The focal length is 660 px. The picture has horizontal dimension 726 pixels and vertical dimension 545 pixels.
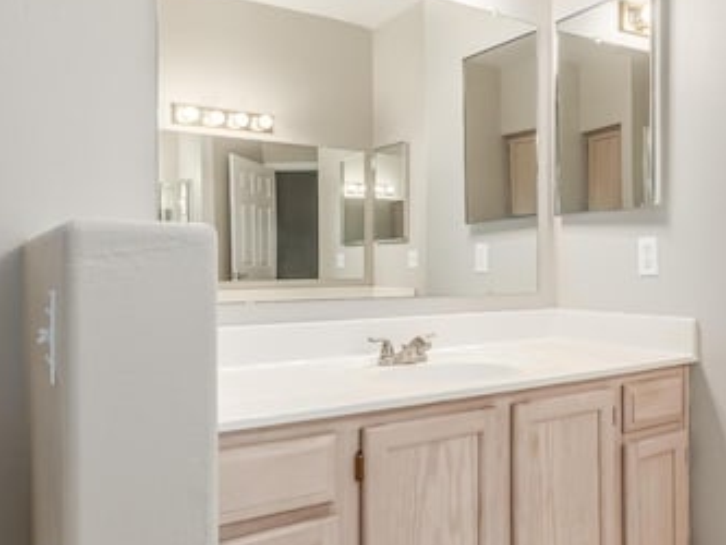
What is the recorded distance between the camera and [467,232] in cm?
220

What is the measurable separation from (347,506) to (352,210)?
93 cm

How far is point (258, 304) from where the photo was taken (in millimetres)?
1863

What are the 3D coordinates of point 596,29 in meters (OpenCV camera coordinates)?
(0.79, -0.82, 2.12)

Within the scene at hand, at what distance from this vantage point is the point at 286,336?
6.11 ft

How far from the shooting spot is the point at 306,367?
1.84m

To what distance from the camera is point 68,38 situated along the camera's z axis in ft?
5.14

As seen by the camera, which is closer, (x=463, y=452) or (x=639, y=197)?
(x=463, y=452)

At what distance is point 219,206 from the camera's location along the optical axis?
5.87 ft

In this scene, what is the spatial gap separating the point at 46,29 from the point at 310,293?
90 cm

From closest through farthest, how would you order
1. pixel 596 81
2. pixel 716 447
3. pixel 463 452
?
pixel 463 452
pixel 716 447
pixel 596 81

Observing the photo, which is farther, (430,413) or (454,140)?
(454,140)

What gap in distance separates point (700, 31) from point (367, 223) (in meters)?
1.14

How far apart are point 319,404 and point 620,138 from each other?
1375 millimetres

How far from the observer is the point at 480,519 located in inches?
59.1

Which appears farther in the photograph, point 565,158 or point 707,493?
point 565,158

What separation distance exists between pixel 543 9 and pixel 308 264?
1.30 m

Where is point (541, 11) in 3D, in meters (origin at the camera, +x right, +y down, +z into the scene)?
(0.66, -0.95, 2.31)

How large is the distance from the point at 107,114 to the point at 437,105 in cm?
99

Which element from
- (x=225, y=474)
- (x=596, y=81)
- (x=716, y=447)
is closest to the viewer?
(x=225, y=474)

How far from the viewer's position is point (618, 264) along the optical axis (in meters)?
2.09

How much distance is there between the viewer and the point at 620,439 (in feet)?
5.62

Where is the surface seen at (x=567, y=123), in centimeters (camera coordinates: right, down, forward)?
(74, -54, 226)
